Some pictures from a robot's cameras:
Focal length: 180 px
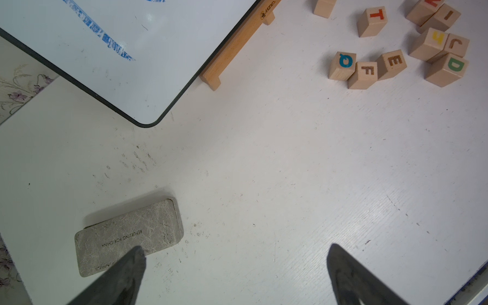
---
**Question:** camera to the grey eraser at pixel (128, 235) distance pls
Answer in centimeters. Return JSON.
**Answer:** {"estimate_cm": 27.6}

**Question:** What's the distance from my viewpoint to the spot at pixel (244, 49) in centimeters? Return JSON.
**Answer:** {"estimate_cm": 34.4}

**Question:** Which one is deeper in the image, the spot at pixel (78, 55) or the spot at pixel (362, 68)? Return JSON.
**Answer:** {"estimate": "spot at pixel (362, 68)"}

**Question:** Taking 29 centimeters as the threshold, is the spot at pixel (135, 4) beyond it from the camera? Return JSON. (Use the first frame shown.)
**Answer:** {"estimate": false}

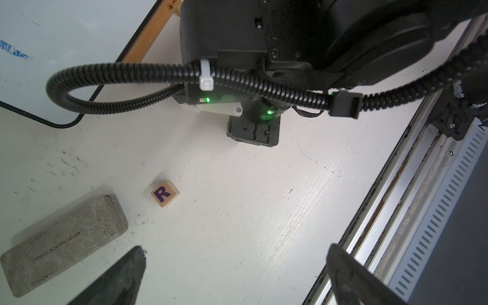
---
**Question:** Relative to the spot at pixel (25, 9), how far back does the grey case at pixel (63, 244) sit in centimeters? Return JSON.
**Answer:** {"estimate_cm": 6.9}

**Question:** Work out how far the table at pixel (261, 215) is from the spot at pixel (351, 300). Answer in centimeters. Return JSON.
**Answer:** {"estimate_cm": 25.0}

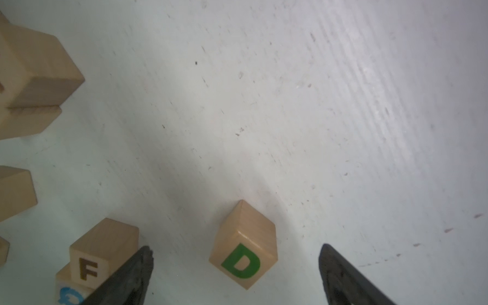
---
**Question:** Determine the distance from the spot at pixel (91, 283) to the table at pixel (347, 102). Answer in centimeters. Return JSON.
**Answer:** {"estimate_cm": 18.8}

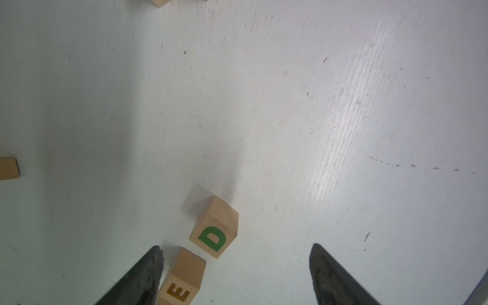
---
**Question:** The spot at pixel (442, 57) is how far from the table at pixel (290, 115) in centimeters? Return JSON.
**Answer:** {"estimate_cm": 11.3}

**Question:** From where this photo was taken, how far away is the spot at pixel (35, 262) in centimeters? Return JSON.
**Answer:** {"estimate_cm": 20.0}

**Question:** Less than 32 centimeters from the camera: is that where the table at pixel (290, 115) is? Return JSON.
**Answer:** {"estimate": true}

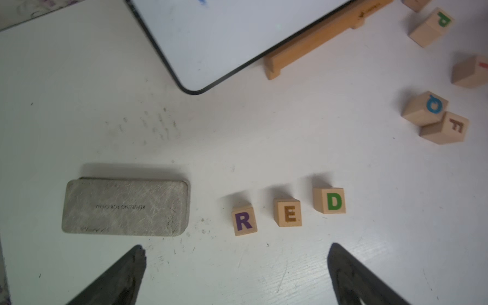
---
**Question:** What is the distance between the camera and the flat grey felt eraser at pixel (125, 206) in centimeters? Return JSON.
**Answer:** {"estimate_cm": 23.5}

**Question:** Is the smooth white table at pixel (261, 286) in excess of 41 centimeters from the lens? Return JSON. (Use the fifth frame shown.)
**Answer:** {"estimate": false}

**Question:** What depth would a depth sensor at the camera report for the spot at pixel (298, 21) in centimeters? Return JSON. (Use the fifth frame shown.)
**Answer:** {"estimate_cm": 23.1}

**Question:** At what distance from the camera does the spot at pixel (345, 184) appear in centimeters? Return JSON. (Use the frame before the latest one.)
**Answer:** {"estimate_cm": 16.4}

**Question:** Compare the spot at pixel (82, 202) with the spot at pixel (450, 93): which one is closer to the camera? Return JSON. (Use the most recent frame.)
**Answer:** {"estimate": "spot at pixel (82, 202)"}

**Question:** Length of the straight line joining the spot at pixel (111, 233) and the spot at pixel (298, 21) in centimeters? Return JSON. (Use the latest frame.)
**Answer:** {"estimate_cm": 34.6}

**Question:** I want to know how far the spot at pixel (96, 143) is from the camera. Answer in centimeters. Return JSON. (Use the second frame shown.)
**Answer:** {"estimate_cm": 31.8}

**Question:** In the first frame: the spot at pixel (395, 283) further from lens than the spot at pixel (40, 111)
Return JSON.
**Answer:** {"estimate": false}

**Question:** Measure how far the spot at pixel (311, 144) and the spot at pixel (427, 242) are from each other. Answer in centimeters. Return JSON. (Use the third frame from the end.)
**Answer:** {"estimate_cm": 9.6}

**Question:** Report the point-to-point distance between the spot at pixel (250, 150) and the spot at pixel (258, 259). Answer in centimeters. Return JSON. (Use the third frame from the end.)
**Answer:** {"estimate_cm": 5.8}

